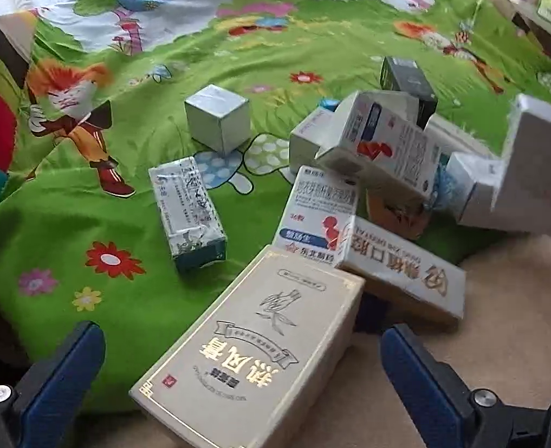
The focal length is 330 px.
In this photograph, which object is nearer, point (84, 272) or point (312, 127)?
point (84, 272)

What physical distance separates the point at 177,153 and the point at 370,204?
166 millimetres

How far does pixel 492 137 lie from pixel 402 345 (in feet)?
1.104

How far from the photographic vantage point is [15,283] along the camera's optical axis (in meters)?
0.152

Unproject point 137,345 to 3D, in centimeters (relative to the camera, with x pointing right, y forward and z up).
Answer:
(-6.9, 15.2, -6.2)

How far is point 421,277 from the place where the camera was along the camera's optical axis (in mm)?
160

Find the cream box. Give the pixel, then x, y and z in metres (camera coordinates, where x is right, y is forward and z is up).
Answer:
[252,366], at (-0.007, 0.112, -0.051)

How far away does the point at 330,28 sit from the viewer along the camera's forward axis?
1.535ft

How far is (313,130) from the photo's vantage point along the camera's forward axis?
9.17 inches

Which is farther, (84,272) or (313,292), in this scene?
(84,272)

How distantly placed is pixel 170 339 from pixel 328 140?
5.70 inches

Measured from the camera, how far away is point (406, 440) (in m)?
0.118

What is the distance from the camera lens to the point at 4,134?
206 mm

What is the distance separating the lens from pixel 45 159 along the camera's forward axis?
0.217 m

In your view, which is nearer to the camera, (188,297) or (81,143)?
(188,297)

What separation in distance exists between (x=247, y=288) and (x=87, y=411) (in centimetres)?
11.4

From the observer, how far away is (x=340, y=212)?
0.624 ft

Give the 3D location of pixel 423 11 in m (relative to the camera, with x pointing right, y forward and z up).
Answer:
(0.329, 0.559, 0.449)
